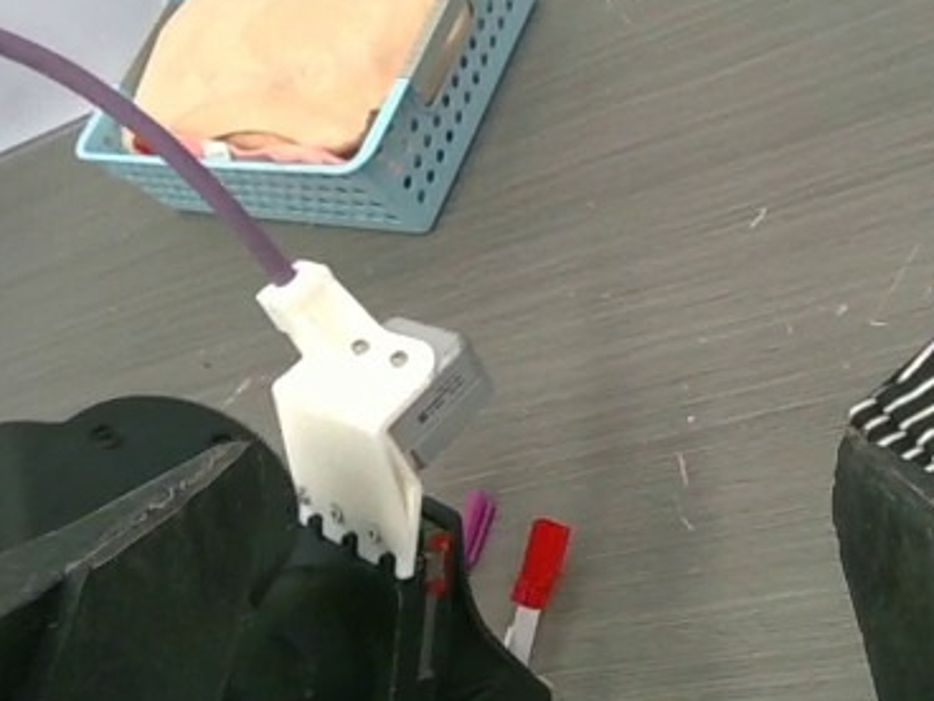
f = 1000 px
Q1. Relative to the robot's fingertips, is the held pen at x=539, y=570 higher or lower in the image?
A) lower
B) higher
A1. A) lower

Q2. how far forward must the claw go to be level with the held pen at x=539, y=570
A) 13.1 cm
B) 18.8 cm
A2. A) 13.1 cm

